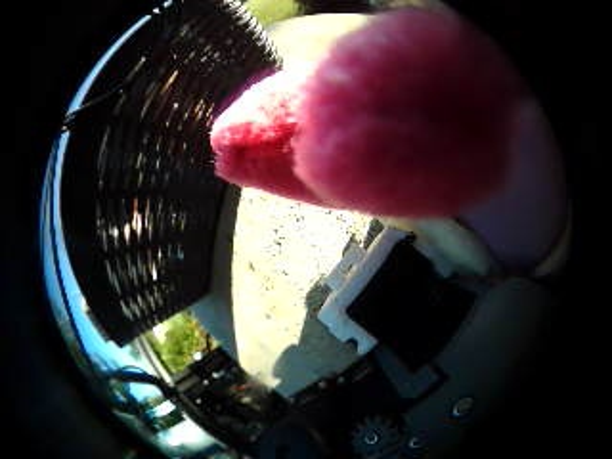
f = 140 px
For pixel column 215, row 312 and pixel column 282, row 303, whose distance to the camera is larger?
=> pixel column 215, row 312
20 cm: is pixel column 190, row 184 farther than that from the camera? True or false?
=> false
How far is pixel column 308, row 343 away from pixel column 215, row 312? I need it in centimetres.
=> approx. 16.2 cm
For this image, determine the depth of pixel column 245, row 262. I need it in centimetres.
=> approx. 12.5 cm
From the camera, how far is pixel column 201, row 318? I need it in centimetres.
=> approx. 22.4 cm
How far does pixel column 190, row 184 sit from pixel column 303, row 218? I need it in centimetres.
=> approx. 9.1 cm
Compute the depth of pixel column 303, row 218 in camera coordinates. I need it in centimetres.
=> approx. 9.5 cm
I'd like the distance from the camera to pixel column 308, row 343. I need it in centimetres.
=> approx. 10.8 cm
